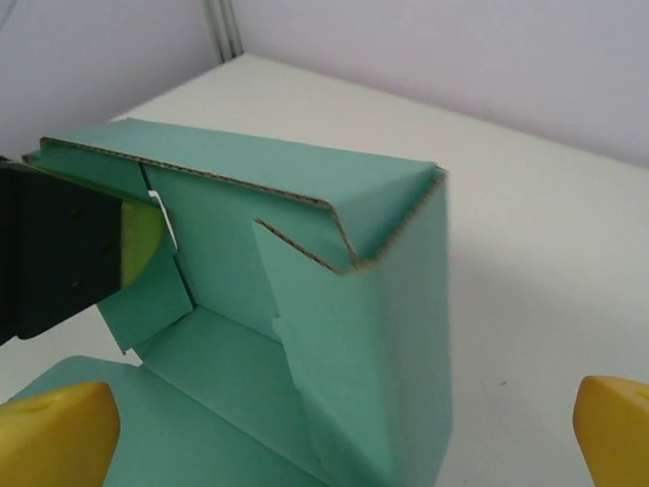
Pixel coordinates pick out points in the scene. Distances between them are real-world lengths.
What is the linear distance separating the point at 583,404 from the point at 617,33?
1.454ft

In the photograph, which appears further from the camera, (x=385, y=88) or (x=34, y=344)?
(x=385, y=88)

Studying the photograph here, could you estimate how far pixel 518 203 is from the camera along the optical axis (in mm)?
433

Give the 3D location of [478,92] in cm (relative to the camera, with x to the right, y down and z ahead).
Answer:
(18.3, -17.9, 53.5)

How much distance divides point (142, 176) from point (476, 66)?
1.465 ft

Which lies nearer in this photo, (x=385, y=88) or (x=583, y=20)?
(x=583, y=20)

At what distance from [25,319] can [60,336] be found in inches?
9.73

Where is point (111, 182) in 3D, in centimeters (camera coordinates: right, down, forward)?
(-8.8, -2.5, 19.1)

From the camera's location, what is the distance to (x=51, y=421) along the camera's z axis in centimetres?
7.7

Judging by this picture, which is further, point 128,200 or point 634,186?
point 634,186

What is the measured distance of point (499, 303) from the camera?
355mm

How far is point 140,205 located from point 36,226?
0.131ft

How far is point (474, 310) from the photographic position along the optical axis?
35.2 centimetres

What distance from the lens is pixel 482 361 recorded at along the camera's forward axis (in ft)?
1.05

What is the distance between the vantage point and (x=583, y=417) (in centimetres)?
9.1

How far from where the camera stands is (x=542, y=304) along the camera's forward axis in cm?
35.0

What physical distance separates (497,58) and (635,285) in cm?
28.1

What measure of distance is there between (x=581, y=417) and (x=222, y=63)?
0.77m

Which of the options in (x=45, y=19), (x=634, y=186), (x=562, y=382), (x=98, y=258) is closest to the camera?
(x=98, y=258)

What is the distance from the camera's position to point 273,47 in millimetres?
711

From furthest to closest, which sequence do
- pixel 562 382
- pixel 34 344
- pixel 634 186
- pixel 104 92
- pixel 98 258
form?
pixel 104 92, pixel 634 186, pixel 34 344, pixel 562 382, pixel 98 258

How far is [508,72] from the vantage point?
1.628 ft

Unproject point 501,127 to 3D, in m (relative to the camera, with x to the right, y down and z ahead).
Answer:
(0.210, -0.138, 0.533)
